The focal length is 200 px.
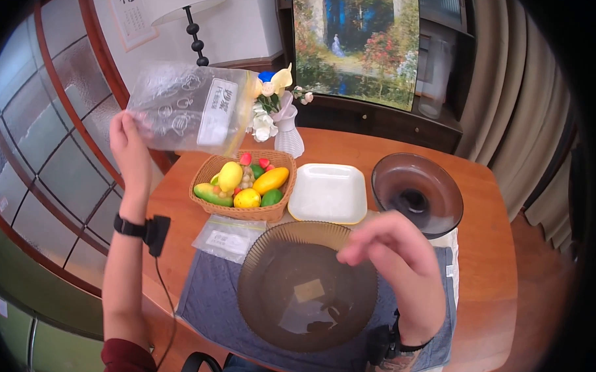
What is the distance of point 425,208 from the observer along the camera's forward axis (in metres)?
0.43

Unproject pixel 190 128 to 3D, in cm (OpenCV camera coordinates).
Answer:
(-16.6, -9.2, 27.4)

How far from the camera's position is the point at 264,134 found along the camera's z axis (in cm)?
51.2

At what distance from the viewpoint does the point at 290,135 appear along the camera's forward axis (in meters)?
0.62

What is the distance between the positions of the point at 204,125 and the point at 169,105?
6.8 cm

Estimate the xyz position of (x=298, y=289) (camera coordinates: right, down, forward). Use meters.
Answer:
(0.005, 0.220, 0.390)

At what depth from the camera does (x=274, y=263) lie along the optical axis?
0.40m

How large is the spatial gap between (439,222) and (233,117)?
0.49m

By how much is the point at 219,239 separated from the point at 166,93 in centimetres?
36.8

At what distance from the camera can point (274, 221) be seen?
1.628 ft

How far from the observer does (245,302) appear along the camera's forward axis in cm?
31.4

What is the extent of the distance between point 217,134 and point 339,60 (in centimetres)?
75.0

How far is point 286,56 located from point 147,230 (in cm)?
99.5

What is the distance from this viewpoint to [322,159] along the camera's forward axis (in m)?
0.65

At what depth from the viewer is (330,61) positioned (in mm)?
793

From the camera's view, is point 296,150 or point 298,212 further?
point 296,150

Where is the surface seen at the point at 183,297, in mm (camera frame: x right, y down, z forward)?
(-273, 271, 377)

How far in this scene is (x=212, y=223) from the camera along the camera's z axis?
0.50 m

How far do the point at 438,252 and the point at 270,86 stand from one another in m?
0.58
